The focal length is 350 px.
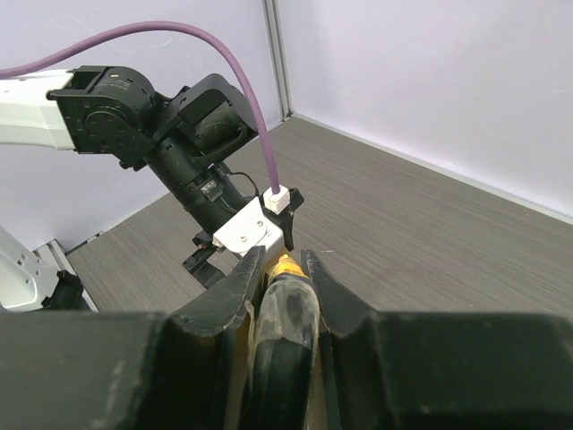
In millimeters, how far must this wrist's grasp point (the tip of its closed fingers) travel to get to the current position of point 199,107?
211

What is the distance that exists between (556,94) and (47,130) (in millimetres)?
706

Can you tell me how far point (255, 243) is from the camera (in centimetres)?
29.6

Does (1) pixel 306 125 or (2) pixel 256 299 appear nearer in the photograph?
(2) pixel 256 299

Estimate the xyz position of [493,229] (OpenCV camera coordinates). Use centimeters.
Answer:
(38.2, 2.8, 64.5)

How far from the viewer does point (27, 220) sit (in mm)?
735

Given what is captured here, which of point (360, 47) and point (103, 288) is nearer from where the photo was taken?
point (103, 288)

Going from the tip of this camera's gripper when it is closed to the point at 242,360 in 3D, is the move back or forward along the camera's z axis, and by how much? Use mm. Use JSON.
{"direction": "back", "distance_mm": 81}

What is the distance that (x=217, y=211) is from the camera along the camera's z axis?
0.357 m

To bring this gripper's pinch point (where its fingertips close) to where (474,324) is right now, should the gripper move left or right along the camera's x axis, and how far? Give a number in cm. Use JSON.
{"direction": "right", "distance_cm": 2.1}

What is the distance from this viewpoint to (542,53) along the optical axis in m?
0.548

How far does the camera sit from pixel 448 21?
619 mm

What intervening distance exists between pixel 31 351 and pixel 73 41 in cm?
76.9

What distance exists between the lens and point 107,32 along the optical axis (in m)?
0.277

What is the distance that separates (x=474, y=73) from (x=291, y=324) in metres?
0.710

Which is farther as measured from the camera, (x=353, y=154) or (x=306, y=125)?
(x=306, y=125)

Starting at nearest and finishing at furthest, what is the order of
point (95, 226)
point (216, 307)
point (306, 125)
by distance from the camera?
point (216, 307)
point (95, 226)
point (306, 125)

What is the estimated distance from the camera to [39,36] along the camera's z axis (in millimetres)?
613

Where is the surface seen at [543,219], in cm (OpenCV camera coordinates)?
(47.5, 0.8, 64.6)

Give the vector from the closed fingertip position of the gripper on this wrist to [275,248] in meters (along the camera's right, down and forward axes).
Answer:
(-0.008, 0.012, 0.157)

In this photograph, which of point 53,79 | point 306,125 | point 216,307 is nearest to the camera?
point 216,307

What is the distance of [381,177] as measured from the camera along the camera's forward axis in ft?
2.593

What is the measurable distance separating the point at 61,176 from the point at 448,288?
31.20 inches

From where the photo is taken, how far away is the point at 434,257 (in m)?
0.621

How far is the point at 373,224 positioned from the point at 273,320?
0.634 m

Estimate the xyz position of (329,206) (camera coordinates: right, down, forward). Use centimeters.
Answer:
(8.8, -1.7, 74.9)

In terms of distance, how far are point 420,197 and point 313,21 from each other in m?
0.489
